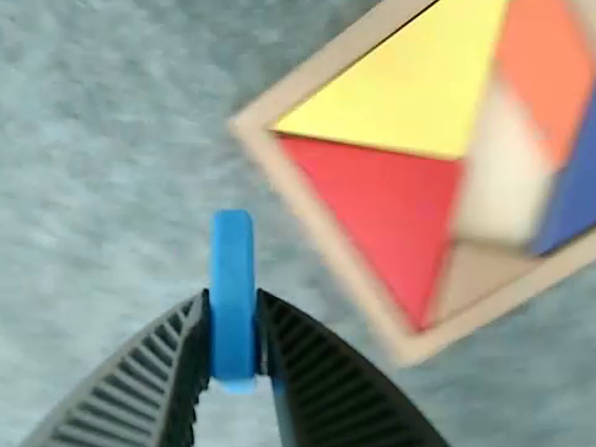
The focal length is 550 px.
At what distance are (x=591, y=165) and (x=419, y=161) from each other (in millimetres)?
59

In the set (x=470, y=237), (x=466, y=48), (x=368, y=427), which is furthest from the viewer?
(x=470, y=237)

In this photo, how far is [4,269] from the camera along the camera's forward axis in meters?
0.23

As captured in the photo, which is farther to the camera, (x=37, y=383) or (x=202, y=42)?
(x=37, y=383)

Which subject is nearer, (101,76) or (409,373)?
(101,76)

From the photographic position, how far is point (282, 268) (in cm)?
22.5

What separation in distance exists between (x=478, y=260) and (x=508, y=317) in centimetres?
3.0

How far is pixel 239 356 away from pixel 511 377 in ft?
0.52

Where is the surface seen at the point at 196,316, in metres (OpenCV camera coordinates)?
(-0.021, 0.019, 0.115)

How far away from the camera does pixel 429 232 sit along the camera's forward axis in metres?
0.21

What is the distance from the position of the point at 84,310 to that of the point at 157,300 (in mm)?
33

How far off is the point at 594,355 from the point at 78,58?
0.23m

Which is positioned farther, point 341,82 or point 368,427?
point 341,82

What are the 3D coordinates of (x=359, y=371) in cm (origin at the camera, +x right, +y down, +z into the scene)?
(1.1, 2.7, 10.1)

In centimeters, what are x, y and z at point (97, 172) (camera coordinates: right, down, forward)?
(-7.9, -2.0, 21.7)

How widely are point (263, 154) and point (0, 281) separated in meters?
0.13

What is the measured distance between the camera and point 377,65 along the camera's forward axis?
0.19 m

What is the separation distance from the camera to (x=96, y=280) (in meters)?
0.23

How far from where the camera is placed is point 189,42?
0.20 m

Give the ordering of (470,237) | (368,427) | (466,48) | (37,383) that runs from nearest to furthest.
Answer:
1. (368,427)
2. (466,48)
3. (470,237)
4. (37,383)

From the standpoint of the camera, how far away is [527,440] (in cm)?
24.4

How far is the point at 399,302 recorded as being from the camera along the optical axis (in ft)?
0.73

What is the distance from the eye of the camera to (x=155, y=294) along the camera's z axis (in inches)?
9.09
